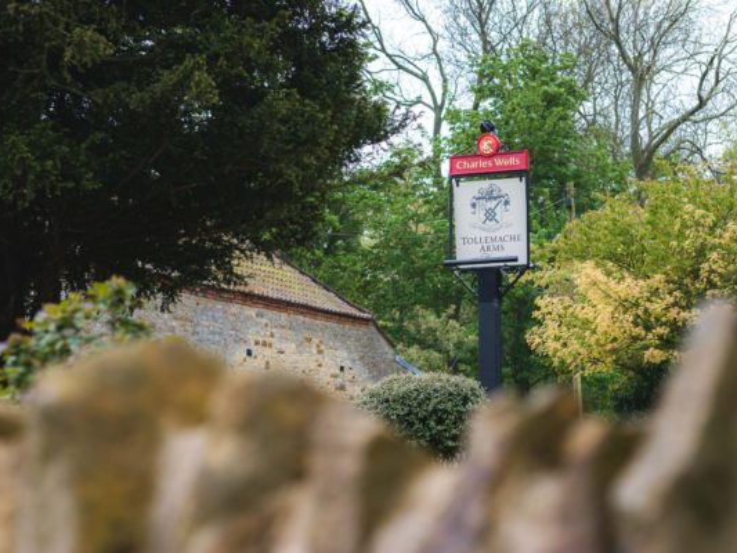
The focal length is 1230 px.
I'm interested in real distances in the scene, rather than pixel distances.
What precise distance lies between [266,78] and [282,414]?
44.9ft

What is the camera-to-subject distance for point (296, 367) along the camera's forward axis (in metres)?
27.6

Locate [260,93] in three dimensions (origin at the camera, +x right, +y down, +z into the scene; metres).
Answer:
(-1.34, -2.27, 15.26)

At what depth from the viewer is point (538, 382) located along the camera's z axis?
111 feet

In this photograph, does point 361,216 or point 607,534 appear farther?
point 361,216

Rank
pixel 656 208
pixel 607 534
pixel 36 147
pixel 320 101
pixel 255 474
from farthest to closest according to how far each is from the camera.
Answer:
pixel 656 208, pixel 320 101, pixel 36 147, pixel 255 474, pixel 607 534

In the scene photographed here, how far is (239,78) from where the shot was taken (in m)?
15.0

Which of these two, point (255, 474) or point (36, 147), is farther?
point (36, 147)

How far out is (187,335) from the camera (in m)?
24.5

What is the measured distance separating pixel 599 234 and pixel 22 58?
15.1 meters

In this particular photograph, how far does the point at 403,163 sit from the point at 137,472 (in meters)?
16.0

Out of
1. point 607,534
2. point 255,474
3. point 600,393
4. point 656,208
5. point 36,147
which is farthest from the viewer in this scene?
point 600,393

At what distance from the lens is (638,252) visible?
83.2 feet

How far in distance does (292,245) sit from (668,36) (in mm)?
19998

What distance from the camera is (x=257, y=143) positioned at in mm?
14523

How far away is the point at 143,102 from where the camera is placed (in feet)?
44.2

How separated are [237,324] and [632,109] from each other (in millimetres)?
14802

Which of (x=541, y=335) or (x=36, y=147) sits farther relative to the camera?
(x=541, y=335)

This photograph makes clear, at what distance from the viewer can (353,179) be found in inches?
709

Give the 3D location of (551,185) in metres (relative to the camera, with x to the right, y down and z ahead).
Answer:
(5.19, -2.58, 34.97)

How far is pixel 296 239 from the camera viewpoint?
1784 centimetres

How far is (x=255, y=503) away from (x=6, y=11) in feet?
40.6

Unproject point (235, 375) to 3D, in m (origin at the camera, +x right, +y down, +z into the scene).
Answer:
(-0.21, 0.15, 1.92)
